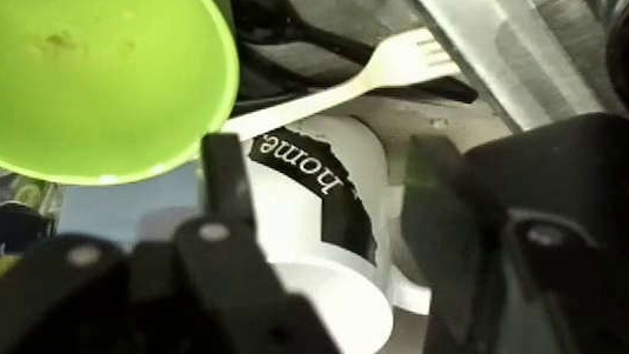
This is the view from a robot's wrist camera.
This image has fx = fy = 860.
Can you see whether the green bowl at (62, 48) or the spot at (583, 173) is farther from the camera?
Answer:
The green bowl at (62, 48), by depth.
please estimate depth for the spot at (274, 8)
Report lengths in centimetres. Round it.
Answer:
Around 42 centimetres.
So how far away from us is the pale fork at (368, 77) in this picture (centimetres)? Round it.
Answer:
43 centimetres or so.
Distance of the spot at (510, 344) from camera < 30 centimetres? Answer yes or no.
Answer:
Yes
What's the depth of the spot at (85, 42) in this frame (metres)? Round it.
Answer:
That's 0.38 metres.
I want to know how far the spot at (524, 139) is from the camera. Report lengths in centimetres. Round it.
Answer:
Its depth is about 23 centimetres.
